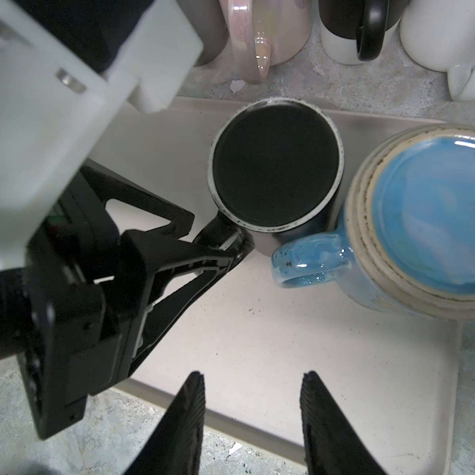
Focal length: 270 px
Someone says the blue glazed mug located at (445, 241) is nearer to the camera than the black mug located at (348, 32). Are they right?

yes

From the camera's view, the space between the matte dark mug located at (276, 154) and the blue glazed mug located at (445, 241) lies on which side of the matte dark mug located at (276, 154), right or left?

right

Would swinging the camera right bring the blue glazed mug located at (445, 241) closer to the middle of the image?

yes

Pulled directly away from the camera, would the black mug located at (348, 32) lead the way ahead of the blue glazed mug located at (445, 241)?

yes

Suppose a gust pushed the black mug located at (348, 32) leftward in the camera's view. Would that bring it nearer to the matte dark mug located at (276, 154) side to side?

yes

